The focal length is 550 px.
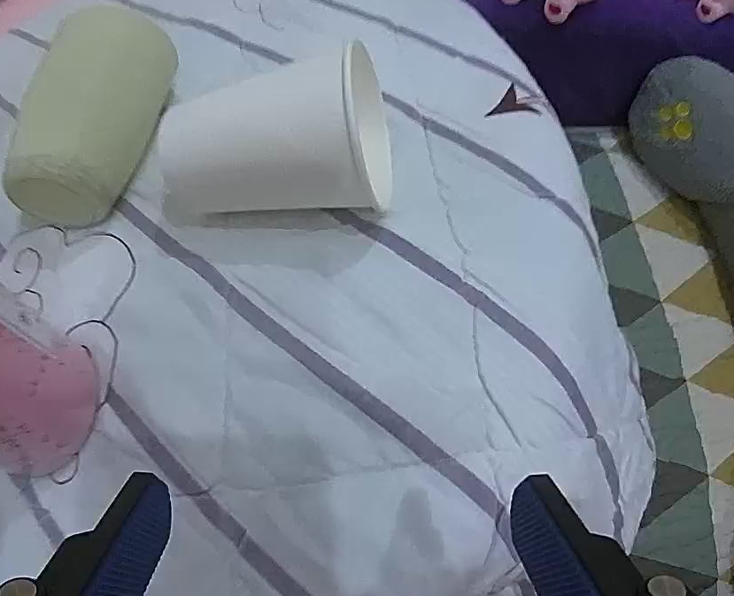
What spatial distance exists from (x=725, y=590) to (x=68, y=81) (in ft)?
2.161

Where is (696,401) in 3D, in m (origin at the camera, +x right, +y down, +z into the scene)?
(0.353, 0.102, 0.499)

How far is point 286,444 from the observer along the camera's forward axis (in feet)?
0.625

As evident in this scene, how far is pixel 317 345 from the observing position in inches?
8.18

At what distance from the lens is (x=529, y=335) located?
206 millimetres

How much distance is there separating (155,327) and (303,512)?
0.101m

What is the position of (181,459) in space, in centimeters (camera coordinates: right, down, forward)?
(-7.0, 6.0, 19.1)

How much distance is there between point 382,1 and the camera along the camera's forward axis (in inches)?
12.66

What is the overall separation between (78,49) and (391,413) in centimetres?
23.1

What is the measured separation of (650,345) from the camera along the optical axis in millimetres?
537

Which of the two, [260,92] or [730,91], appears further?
[730,91]

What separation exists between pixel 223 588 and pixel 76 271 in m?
0.166

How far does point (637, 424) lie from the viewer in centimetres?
25.6

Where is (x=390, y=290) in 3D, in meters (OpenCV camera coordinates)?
(0.009, -0.003, 0.217)

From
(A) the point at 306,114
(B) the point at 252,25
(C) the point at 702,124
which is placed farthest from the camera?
(C) the point at 702,124

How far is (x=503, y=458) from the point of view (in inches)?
7.35

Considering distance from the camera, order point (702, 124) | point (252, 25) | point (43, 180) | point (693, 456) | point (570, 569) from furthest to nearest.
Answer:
point (702, 124), point (693, 456), point (252, 25), point (43, 180), point (570, 569)

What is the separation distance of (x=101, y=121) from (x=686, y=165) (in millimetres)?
612

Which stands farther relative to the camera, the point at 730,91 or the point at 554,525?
the point at 730,91

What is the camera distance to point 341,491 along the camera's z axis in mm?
181

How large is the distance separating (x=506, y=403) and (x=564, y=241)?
8.0 centimetres

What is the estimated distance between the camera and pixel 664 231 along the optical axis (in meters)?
0.603

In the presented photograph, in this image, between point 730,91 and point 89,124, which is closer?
point 89,124
